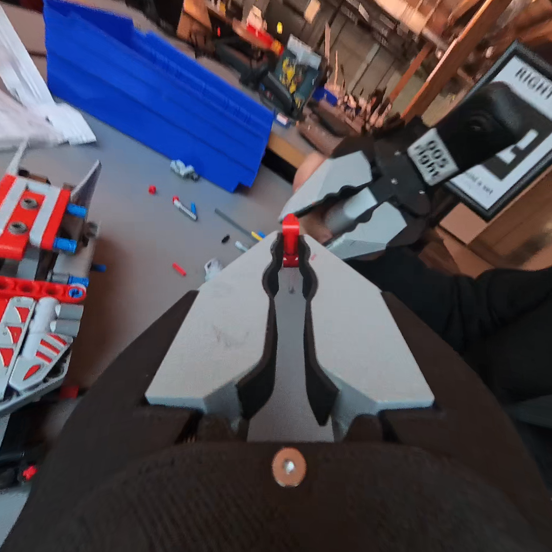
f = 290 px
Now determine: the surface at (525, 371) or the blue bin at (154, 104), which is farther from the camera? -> blue bin at (154, 104)
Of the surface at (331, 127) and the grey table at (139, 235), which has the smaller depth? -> grey table at (139, 235)
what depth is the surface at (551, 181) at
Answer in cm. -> 455.2
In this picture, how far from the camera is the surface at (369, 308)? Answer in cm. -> 8.7
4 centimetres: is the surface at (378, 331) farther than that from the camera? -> Yes.
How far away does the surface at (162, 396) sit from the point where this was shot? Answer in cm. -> 6.8
